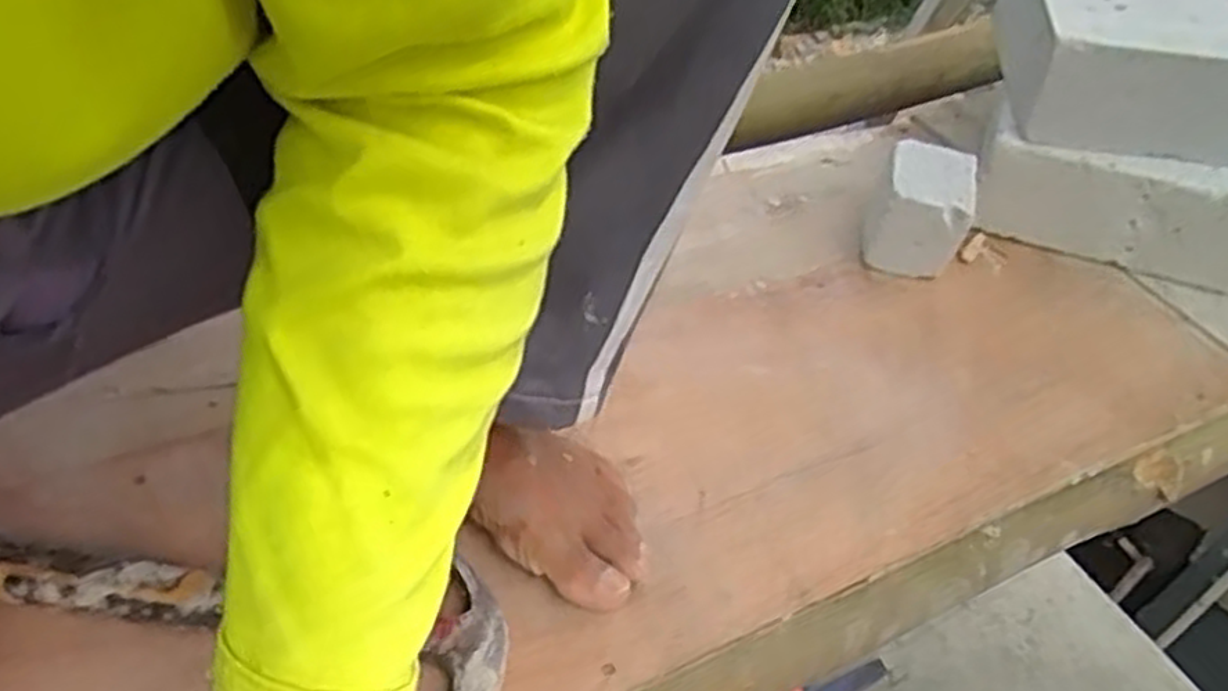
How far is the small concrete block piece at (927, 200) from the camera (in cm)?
69.2
